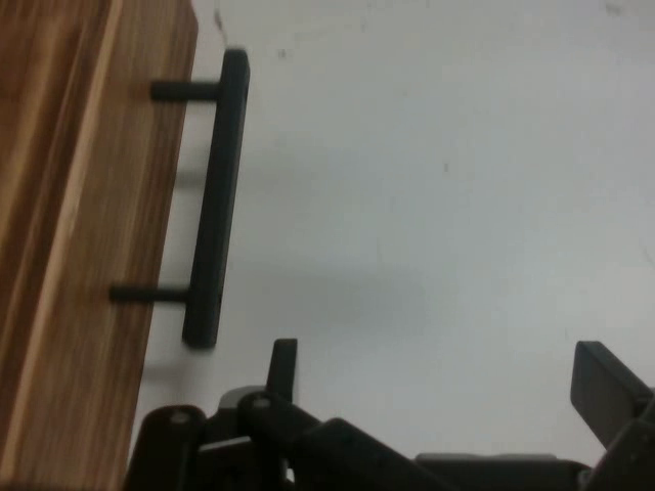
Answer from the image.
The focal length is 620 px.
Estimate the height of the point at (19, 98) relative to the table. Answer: The point at (19, 98) is 14 cm above the table.
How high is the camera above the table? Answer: The lens's height over the table is 36 cm.
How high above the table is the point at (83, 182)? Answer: Relative to the table, the height of the point at (83, 182) is 12 cm.
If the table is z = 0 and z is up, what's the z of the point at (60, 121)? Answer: Relative to the table, the height of the point at (60, 121) is 13 cm.
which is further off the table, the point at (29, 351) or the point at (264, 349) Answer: Of the point at (29, 351) and the point at (264, 349), the point at (29, 351) is higher.
